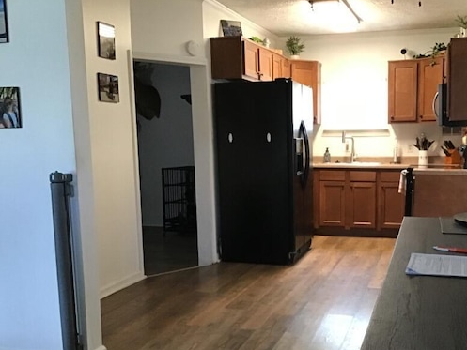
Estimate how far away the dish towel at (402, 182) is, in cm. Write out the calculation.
Edges: (403, 169), (401, 193)
True size ≈ 24.2 cm
Size in pixels = √((403 − 401)² + (193 − 169)²) = 24 px
Focal length ≈ 530 px
Depth = focal length × true size / size in pixels = 530 × 24.2 / 24 = 534.4 cm
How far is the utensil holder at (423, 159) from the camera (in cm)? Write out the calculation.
Edges: (423, 150), (423, 167)
True size ≈ 21.5 cm
Size in pixels = 167 − 150 = 17 px
Depth = focal length × true size / size in pixels = 530 × 21.5 / 17 = 670.3 cm
